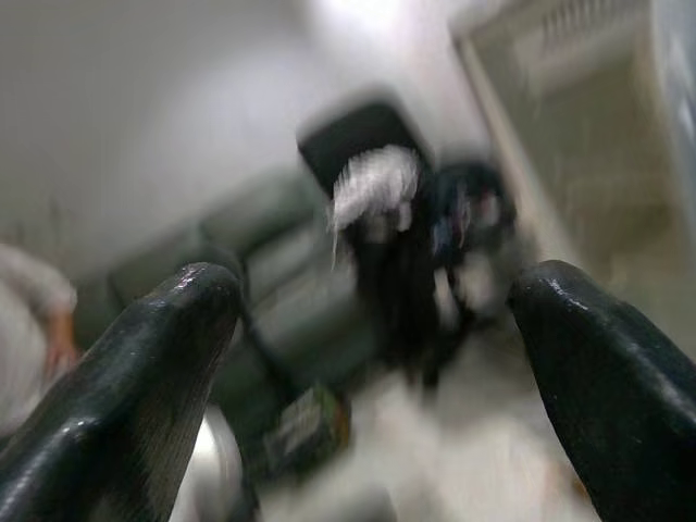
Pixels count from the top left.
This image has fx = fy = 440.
In the real scene, the spot at pixel <545, 497> and the spot at pixel <625, 337> are separated by 1092 millimetres, point to point.
Relative to the camera, the spot at pixel <510, 184> sits at a depth of 758 millimetres.
The distance from the camera to the spot at pixel <199, 330> is 81 millimetres.
Of the spot at pixel <622, 251> and the spot at pixel <538, 312>, the shallower in depth is the spot at pixel <538, 312>.
Between the spot at pixel <625, 337> and the spot at pixel <529, 338>, the nearer to the camera turns out to be the spot at pixel <625, 337>.
The range from the camera to the spot at pixel <545, 497> is 954 millimetres.
The segment joining the spot at pixel <622, 251> and the spot at pixel <510, 184> has a length of 260 millimetres.
A straight line from the spot at pixel <529, 338> to the spot at pixel <199, 330> would be 67 millimetres long.
